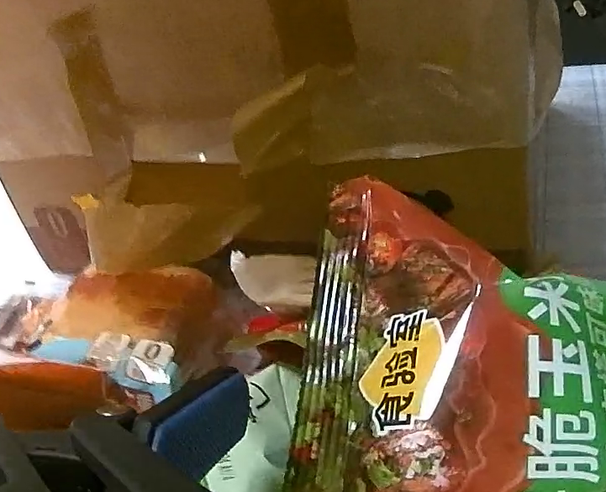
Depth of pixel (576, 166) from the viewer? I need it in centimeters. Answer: Somewhere near 34.2 cm.
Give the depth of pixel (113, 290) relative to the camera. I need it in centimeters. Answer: The depth is 28.2 cm.
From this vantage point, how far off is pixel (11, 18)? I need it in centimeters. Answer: Depth: 26.3 cm.
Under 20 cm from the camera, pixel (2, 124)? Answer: no
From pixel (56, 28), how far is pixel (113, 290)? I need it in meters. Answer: It's about 0.120 m.
